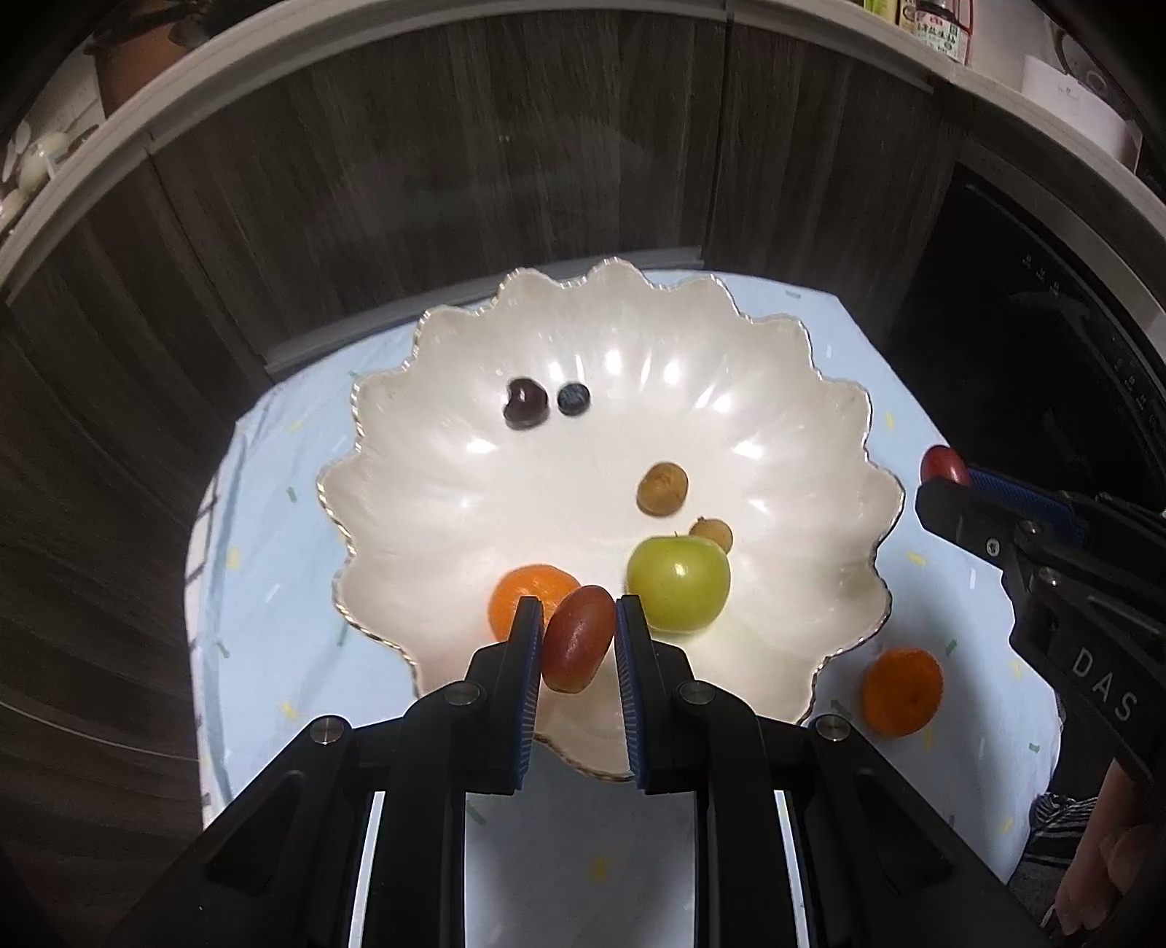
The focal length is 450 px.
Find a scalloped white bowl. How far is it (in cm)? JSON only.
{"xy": [443, 498], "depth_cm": 24.9}
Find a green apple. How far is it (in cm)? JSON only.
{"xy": [678, 577], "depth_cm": 18.3}
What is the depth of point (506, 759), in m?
0.06
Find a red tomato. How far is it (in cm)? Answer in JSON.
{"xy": [581, 630], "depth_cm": 10.9}
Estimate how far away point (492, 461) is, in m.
0.27
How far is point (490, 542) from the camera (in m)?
0.24
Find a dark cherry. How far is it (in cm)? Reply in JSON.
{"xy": [528, 406], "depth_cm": 26.8}
